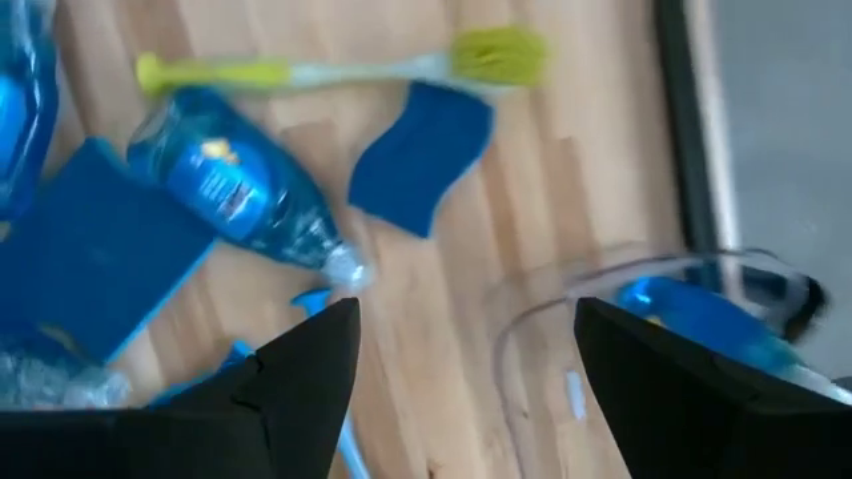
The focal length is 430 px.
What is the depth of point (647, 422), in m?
0.078
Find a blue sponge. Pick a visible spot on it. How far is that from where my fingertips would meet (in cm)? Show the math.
Where the fingertips would meet: pixel (476, 314), depth ≈ 10.9 cm
Blue sponge: pixel (409, 166), depth ≈ 29.5 cm
Ahead = object depth − fingertip depth = 29.5 − 10.9 = 18.6 cm
Right of the fingertips ≈ -2.8 cm
Down from the fingertips ≈ -6.9 cm
Straight-line distance = √(ahead² + right² + down²) = √(18.6² + (-2.8)² + (-6.9)²) = 20.0 cm
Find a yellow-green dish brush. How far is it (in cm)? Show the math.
Position in the image: (493, 60)
Opposite edges: (141, 86), (545, 56)
Size in pixels = √((545 − 141)² + (86 − 56)²) = 405 px
True size ≈ 26.7 cm
Depth = focal length × true size ÷ size in pixels = 430 × 26.7 ÷ 405 = 28.3 cm
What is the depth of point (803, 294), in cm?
32.2
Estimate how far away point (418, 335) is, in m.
0.325
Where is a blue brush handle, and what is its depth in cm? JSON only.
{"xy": [312, 300], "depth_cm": 31.1}
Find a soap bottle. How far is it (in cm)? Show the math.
Position in the image: (200, 152)
Opposite edges: (150, 115), (366, 266)
Size in pixels = √((366 − 150)² + (266 − 115)²) = 264 px
True size ≈ 16.4 cm
Depth = focal length × true size ÷ size in pixels = 430 × 16.4 ÷ 264 = 26.7 cm
